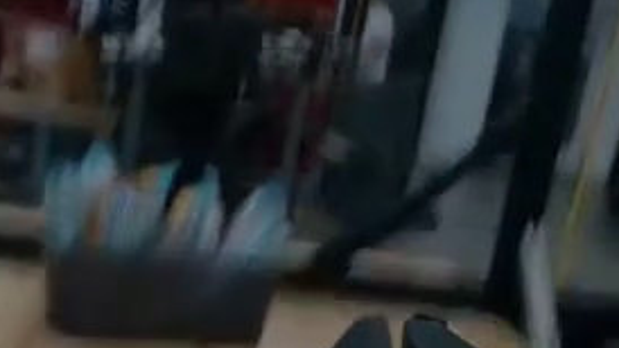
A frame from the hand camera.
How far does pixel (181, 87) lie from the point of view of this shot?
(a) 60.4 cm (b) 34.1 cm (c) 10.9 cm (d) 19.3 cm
a
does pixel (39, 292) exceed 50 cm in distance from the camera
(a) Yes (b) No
a
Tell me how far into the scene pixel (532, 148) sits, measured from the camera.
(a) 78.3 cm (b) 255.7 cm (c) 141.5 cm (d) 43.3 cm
a
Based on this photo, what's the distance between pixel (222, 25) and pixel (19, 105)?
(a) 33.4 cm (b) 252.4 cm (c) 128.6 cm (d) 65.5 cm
b
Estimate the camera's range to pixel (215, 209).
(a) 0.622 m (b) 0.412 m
a
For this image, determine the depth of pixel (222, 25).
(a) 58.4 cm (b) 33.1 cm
a
